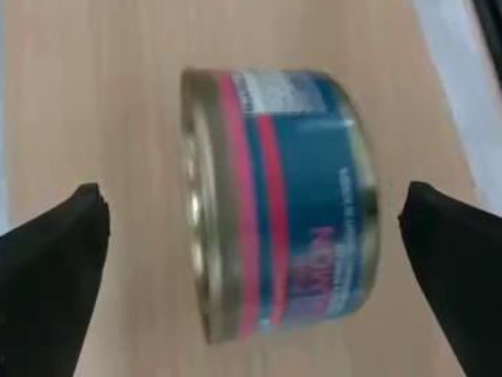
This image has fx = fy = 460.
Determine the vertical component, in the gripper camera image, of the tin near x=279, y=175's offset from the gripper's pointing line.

Up: 0.5cm.

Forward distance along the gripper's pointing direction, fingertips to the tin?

0.8cm.

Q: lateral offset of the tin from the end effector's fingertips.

Right: 0.7cm.

